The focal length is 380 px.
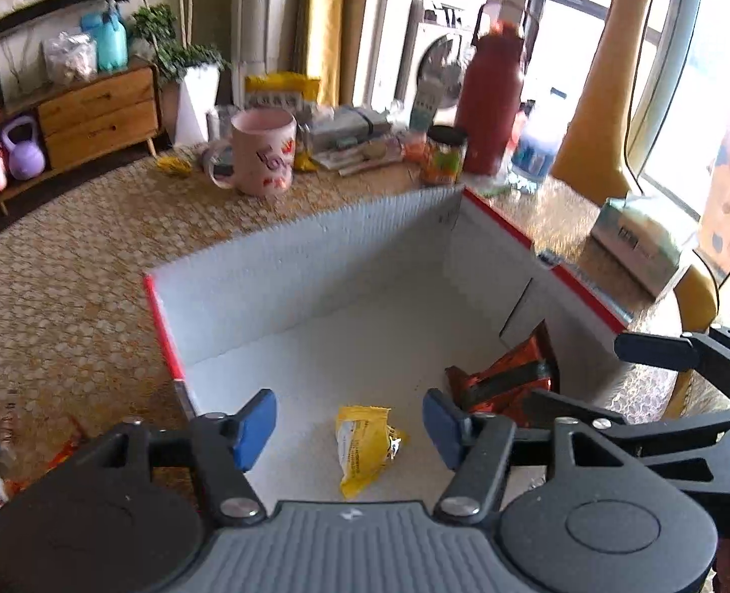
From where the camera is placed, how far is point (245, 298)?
0.890 feet

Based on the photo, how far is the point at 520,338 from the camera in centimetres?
32.5

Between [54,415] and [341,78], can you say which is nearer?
[54,415]

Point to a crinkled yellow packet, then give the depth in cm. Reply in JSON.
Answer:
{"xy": [362, 447], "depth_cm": 22.8}

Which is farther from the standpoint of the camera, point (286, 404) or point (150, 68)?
point (150, 68)

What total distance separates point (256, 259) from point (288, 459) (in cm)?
14.4

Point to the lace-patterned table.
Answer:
(52, 294)

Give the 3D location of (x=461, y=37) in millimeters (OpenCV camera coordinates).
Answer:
(547, -1434, 1672)

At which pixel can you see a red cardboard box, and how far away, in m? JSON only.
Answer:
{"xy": [495, 223], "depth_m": 0.312}

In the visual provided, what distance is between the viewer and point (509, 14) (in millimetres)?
435

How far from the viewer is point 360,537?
0.050 m

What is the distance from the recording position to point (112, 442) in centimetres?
7.4

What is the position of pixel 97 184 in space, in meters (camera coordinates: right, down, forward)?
(-0.414, -0.179, 0.460)

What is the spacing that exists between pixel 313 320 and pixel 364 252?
7.6 centimetres

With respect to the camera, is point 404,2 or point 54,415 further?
point 404,2

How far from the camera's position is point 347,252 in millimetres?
304

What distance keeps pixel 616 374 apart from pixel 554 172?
2.779 ft

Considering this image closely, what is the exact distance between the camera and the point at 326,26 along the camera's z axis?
4.338 feet

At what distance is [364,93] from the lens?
1.592m

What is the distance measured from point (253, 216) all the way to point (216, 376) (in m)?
0.227
